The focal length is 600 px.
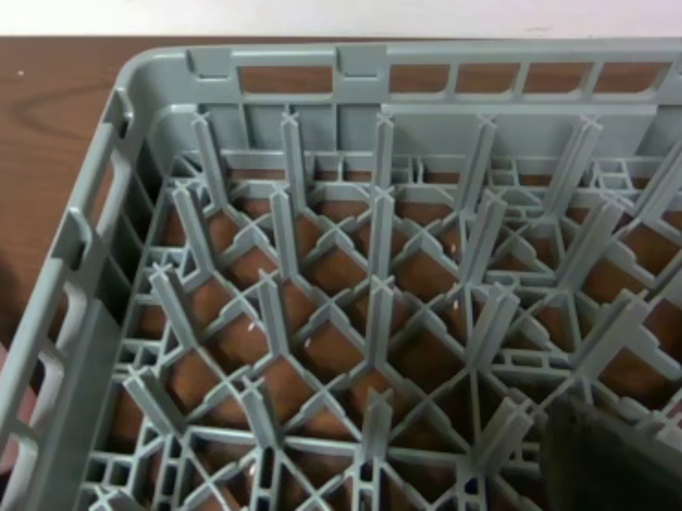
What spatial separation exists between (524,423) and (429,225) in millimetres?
161

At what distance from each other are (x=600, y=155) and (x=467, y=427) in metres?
0.203

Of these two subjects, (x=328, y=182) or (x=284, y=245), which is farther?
(x=328, y=182)

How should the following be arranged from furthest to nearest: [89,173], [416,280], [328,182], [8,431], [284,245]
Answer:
[328,182] → [416,280] → [284,245] → [89,173] → [8,431]

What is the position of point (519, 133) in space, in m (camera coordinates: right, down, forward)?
(0.111, -0.078, 0.399)

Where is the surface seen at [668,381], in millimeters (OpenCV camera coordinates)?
(166, 64, 342)

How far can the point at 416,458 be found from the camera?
0.309m

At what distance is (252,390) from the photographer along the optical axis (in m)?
0.250

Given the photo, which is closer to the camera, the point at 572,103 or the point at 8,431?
the point at 8,431

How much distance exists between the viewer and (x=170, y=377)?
33.9 centimetres

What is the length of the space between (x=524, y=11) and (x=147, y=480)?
43.6 centimetres

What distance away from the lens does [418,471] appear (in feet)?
1.018

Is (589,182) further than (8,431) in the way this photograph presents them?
Yes

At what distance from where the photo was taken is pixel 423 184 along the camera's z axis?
1.321 ft

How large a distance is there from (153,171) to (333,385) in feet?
0.625

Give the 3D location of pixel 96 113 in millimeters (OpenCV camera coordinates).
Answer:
(-206, -121, 476)

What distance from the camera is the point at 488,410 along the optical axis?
1.067 feet

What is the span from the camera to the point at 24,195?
428 mm

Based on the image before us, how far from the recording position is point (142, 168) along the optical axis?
1.248 feet

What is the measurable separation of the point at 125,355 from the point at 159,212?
103mm

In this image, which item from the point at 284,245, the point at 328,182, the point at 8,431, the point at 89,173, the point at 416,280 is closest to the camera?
the point at 8,431

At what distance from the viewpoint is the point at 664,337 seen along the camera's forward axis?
355 millimetres

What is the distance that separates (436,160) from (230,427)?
0.222 metres
